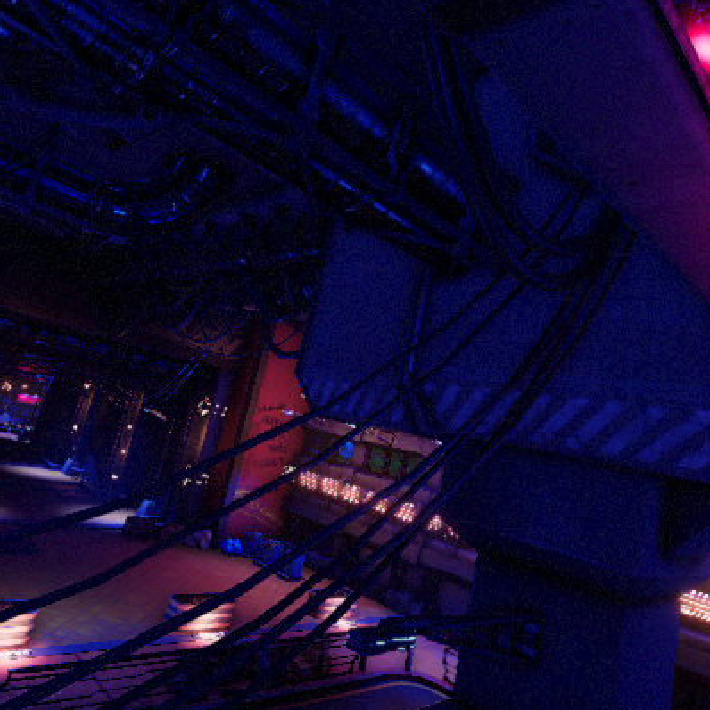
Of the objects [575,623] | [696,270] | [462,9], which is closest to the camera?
[462,9]

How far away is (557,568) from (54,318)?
2497 centimetres

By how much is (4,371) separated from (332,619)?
65.1 metres

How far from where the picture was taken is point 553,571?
23.1 ft

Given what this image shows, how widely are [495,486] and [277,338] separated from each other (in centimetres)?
2546

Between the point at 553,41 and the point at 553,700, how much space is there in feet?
24.1

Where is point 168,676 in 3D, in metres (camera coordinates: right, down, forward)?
(-0.62, 1.06, 1.94)

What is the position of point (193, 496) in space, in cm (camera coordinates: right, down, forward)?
(-876, 763, 3143)

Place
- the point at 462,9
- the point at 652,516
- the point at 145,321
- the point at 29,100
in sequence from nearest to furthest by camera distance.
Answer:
the point at 462,9, the point at 652,516, the point at 29,100, the point at 145,321

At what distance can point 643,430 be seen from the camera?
19.5 feet

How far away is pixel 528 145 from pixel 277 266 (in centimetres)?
986

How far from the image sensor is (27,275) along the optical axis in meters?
25.0

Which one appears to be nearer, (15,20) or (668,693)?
(15,20)

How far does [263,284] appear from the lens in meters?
17.3

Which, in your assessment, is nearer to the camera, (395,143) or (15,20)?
(15,20)

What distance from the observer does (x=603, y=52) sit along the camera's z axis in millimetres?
1668

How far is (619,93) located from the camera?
1827mm

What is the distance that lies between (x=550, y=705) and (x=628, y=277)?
16.5ft

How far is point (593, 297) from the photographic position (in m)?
6.29

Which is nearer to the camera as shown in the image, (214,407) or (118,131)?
(118,131)

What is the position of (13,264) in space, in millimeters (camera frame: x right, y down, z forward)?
(-14738, -3945, 24647)

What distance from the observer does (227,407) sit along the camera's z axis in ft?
107

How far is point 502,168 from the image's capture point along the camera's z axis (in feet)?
25.0
